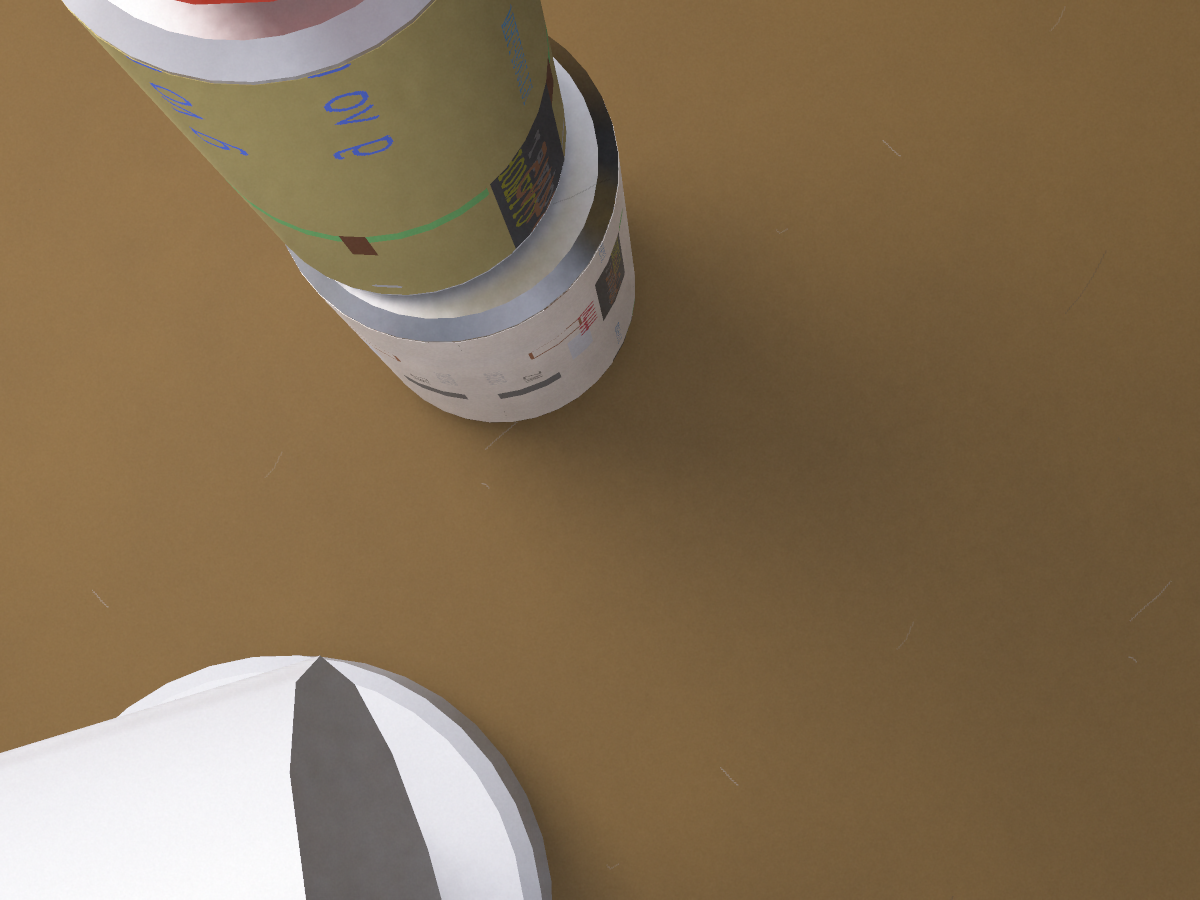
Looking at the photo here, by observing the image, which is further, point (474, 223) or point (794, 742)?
point (794, 742)

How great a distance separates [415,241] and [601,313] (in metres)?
0.09

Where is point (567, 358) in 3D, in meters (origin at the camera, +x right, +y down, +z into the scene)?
(-0.008, -0.022, 0.374)

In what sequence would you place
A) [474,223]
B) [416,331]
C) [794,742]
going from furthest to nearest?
[794,742] > [416,331] > [474,223]

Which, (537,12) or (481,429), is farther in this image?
(481,429)

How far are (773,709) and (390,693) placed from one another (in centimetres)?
10.2

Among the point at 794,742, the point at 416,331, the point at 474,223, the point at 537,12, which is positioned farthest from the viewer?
the point at 794,742

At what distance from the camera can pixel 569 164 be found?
1.055 feet

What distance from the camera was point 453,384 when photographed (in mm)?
369

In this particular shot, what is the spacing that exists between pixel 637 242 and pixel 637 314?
2.1cm

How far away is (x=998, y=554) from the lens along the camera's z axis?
0.41m

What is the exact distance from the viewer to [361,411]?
0.43m

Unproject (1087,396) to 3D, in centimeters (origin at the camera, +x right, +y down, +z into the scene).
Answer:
(13.2, -1.4, 41.8)

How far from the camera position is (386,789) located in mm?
290

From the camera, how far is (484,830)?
37.6cm

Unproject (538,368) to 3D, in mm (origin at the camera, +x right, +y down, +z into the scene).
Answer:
(-15, -19, 366)

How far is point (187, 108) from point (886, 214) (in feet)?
0.82

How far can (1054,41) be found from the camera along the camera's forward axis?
434 millimetres

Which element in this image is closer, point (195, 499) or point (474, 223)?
point (474, 223)

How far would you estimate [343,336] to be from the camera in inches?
17.04

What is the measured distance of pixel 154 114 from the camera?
44.6 cm

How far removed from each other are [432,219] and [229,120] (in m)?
0.06
